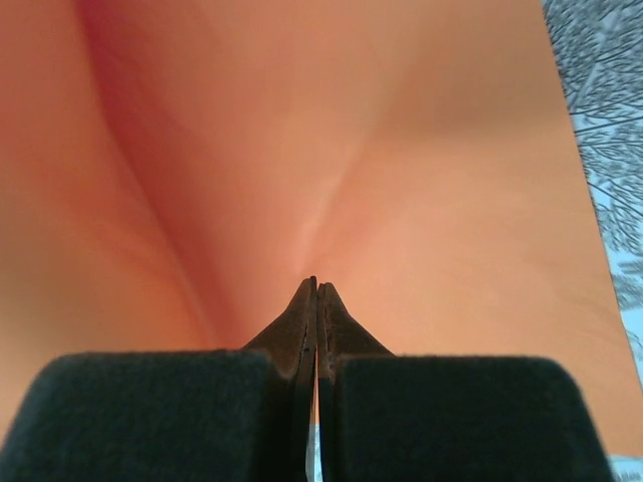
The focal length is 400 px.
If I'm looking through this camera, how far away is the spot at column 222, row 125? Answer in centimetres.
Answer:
23.5 cm
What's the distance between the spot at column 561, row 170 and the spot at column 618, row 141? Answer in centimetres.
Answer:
2.1 cm
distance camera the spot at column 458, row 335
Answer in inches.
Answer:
8.5 in
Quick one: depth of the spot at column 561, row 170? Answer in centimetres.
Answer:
15.9 cm
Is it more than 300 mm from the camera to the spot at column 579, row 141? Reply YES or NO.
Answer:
NO
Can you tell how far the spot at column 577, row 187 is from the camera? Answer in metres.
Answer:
0.158 m
